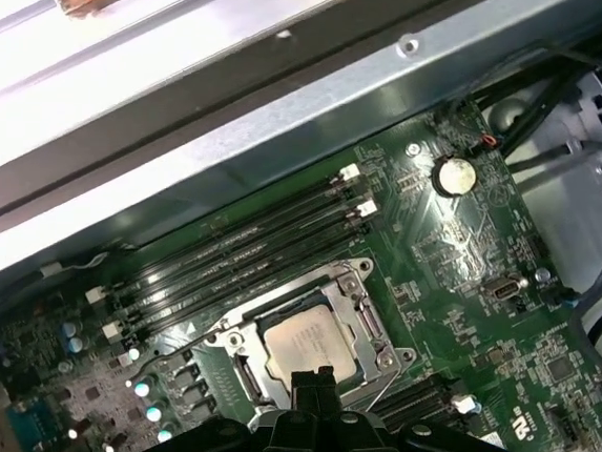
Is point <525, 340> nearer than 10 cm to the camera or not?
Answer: No.
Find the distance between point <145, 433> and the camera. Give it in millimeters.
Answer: About 230 mm from the camera.
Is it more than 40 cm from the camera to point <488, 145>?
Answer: No.
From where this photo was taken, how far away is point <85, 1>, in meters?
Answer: The depth is 0.246 m.
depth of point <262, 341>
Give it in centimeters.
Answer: I'd estimate 22.4 cm.
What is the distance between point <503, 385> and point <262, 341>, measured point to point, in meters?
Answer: Best guess: 0.138 m.
